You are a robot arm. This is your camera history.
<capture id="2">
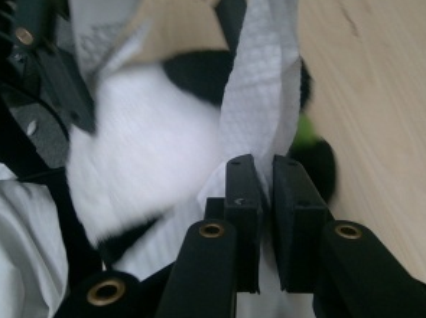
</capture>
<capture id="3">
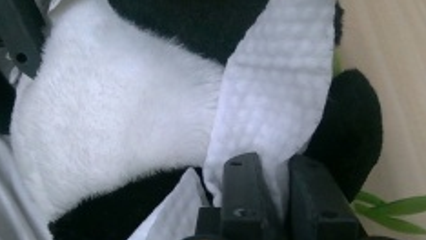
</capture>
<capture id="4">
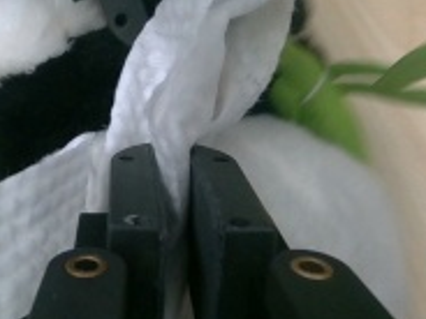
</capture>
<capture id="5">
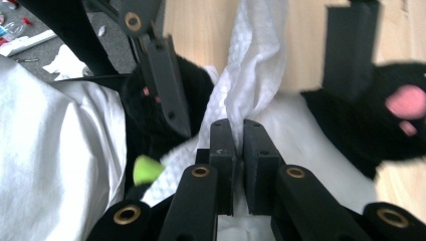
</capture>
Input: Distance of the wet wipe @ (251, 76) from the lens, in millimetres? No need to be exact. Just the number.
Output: 109
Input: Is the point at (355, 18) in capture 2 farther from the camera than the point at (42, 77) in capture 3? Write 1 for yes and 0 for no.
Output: 1
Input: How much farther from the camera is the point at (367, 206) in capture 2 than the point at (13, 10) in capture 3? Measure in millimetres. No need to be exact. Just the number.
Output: 99
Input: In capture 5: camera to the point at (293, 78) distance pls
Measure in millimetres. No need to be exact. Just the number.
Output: 229
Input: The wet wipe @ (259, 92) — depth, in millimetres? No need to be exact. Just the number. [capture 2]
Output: 111
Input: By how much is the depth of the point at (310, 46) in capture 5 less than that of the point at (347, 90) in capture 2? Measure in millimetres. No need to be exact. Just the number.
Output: 43
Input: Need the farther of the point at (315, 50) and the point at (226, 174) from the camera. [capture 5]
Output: point at (315, 50)
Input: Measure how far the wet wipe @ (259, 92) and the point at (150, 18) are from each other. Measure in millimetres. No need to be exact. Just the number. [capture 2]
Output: 293
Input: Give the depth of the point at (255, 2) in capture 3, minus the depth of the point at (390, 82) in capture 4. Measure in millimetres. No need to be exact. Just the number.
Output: -107
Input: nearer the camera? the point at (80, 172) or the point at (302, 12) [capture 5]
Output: point at (302, 12)
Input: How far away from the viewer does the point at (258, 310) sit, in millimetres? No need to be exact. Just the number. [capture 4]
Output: 76
